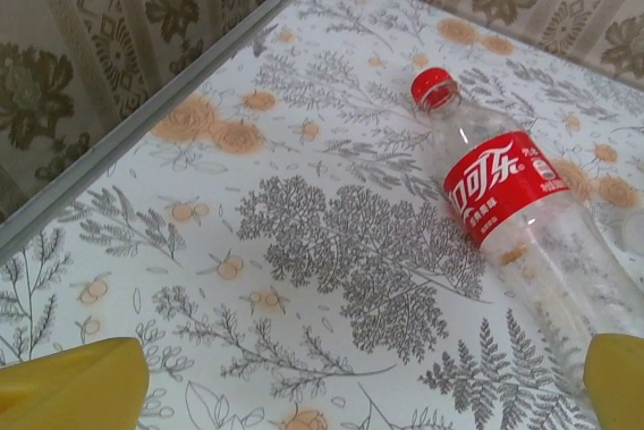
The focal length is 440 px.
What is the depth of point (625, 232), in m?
0.29
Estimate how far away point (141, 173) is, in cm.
27.6
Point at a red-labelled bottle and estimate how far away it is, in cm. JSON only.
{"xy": [506, 188], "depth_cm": 24.1}
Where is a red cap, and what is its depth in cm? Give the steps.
Position in the image: (434, 87)
Edge pixels: (414, 98), (451, 78)
Size in the image = sqrt((451 - 414)**2 + (98 - 78)**2) = 42 px
Physical size ~ 2.9 cm
Distance from the camera = focal length * physical size / size in the image = 440 * 2.9 / 42 = 30.4 cm
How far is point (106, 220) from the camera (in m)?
0.25
